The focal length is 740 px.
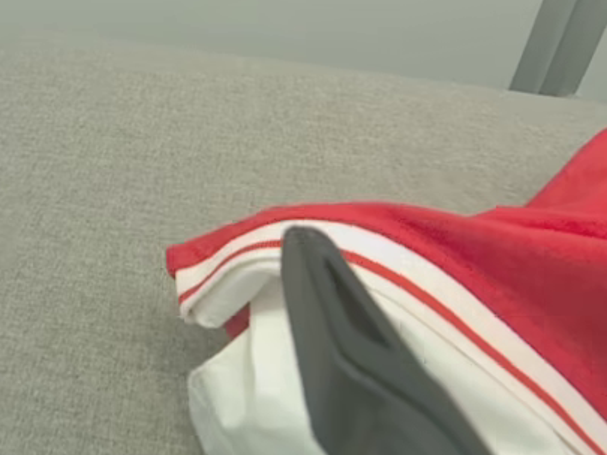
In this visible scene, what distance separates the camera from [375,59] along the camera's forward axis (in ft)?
2.524

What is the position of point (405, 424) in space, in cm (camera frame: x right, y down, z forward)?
(1.0, 2.0, 8.2)

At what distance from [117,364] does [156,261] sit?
52 millimetres

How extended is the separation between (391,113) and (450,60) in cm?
40.7

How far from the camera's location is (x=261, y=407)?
186 mm

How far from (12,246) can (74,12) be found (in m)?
0.511

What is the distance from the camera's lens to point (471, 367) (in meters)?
0.196

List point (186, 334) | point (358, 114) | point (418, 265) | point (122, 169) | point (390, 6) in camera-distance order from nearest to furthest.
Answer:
point (418, 265) < point (186, 334) < point (122, 169) < point (358, 114) < point (390, 6)

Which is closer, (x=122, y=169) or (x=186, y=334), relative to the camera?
(x=186, y=334)

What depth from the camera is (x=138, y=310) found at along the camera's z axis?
0.250m

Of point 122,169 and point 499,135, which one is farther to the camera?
point 499,135

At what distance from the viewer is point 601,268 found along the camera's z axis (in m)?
0.219

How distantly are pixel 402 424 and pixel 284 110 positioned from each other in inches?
12.46

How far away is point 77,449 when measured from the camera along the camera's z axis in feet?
0.672

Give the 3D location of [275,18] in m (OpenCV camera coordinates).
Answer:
(-0.028, -0.204, 0.731)

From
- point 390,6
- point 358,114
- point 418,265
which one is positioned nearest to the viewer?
point 418,265

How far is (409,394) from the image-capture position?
84 mm

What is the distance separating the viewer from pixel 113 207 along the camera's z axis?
0.960 ft

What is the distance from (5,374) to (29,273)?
0.047 metres

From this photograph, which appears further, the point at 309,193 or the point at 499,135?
the point at 499,135

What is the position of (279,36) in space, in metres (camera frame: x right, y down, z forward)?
(-0.024, -0.189, 0.744)

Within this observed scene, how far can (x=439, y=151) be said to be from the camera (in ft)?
1.246

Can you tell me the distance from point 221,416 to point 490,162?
0.751 feet
